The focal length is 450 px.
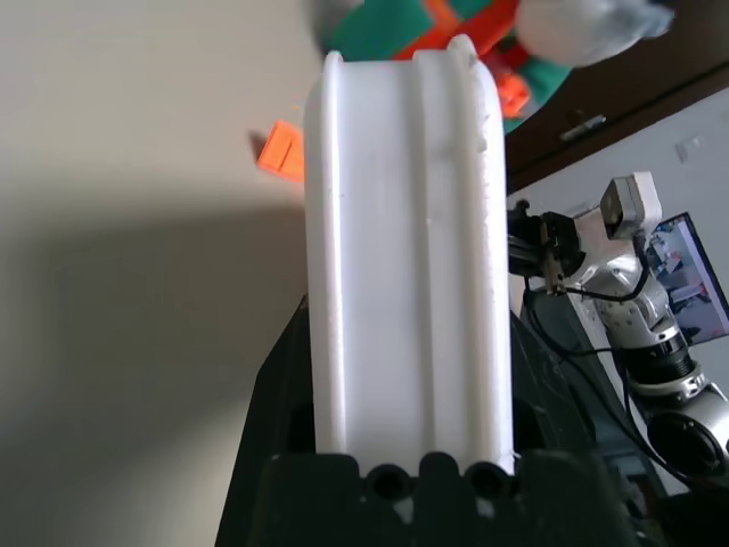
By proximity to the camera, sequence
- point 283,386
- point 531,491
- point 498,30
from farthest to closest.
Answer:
point 498,30 → point 283,386 → point 531,491

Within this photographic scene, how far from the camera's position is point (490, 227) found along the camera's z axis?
0.070m

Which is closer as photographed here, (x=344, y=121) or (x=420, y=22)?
(x=344, y=121)

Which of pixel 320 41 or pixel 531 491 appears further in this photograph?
pixel 320 41

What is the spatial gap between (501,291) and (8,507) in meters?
0.124

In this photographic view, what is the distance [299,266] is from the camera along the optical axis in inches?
9.60

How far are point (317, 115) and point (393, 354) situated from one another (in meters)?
0.040

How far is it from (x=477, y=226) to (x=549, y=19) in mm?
322

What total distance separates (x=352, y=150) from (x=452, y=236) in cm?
2.1

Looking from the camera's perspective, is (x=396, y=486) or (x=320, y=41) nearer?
(x=396, y=486)

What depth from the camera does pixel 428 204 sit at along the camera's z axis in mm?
72

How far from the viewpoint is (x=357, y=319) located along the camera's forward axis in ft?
0.236

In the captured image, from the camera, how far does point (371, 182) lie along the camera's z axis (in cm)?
7.2

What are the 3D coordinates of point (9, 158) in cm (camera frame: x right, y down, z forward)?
(-10.9, -3.6, 13.5)

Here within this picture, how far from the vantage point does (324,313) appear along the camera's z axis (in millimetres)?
72

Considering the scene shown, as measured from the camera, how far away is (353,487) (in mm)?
61

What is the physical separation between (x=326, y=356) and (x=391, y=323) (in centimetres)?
1.2

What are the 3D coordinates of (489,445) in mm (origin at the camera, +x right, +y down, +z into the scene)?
(19, 26, 70)

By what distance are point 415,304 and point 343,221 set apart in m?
0.018

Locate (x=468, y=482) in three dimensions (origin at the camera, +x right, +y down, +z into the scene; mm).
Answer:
(14, 28, 61)

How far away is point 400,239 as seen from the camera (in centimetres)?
7.2

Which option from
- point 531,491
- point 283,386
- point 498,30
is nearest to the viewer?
point 531,491

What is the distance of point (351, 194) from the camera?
7.2 cm
